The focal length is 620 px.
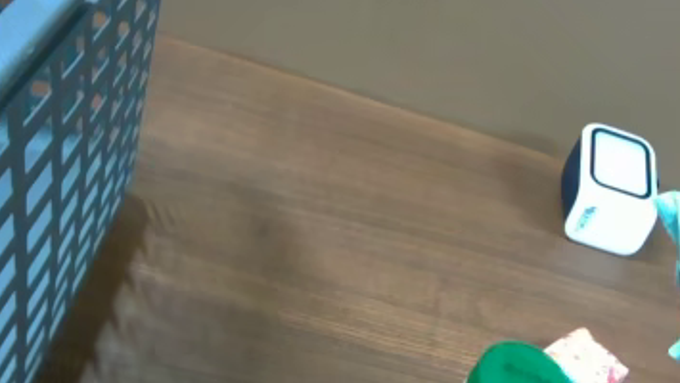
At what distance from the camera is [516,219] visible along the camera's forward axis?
0.652 m

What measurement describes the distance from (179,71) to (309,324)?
14.86 inches

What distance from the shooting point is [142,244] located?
0.517 metres

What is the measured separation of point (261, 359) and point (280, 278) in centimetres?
8.3

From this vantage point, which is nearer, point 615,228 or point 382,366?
point 382,366

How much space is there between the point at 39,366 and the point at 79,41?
0.671 ft

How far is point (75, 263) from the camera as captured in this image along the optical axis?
401mm

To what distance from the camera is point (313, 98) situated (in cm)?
75.3

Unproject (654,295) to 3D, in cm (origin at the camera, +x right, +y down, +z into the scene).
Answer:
(32.2, 10.7, 60.4)

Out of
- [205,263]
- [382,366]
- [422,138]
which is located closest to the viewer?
[382,366]

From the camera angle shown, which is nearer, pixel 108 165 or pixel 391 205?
pixel 108 165

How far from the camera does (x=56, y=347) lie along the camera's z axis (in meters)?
0.430

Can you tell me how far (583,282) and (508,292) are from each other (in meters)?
0.092

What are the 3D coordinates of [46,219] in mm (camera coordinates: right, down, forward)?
(-134, 13, 300)

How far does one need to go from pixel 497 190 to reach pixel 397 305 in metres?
0.229

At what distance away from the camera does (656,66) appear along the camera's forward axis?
688 millimetres

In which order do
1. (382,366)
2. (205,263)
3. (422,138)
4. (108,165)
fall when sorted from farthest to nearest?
(422,138), (205,263), (382,366), (108,165)

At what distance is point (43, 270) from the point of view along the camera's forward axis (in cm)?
31.9

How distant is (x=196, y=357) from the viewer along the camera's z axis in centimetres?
44.5

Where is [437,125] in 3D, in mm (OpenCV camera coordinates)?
(123, -82, 770)

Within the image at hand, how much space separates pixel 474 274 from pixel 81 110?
381 millimetres

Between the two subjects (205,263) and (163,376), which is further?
(205,263)

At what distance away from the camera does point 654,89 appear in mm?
705
